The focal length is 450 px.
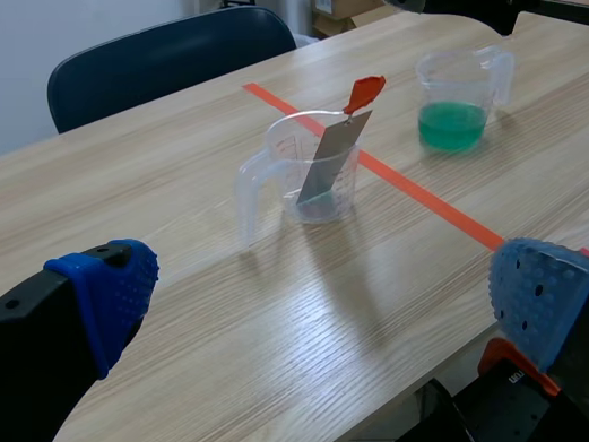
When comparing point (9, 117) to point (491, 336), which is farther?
point (9, 117)

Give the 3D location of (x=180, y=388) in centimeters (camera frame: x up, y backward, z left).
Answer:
(-12.6, -32.7, 8.6)

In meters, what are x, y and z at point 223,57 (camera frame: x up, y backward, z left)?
(0.287, -0.790, 0.125)

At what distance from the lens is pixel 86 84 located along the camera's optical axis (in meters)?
0.690

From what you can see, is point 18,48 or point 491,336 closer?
point 491,336

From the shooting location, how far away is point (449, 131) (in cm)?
50.5

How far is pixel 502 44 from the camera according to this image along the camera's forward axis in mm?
732

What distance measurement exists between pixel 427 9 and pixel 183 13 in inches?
80.46

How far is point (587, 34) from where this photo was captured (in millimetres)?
727

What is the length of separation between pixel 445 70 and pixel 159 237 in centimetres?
37.3

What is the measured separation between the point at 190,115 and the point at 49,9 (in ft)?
2.655

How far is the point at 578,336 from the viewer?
0.085m

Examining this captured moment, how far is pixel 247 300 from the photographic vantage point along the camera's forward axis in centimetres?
38.5

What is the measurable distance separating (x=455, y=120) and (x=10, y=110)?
44.12 inches

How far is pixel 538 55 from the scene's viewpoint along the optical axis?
0.687 metres

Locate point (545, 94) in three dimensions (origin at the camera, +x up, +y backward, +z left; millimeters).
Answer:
(169, -599, -334)

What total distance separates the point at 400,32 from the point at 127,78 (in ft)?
1.599

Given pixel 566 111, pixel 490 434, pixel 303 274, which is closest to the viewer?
pixel 303 274

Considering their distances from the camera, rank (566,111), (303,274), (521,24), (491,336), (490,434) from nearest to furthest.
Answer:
(491,336)
(303,274)
(490,434)
(566,111)
(521,24)

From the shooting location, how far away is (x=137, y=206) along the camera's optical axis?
505mm

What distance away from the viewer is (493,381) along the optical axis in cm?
52.8

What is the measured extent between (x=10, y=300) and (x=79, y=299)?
1.2cm

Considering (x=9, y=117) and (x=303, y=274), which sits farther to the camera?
(x=9, y=117)
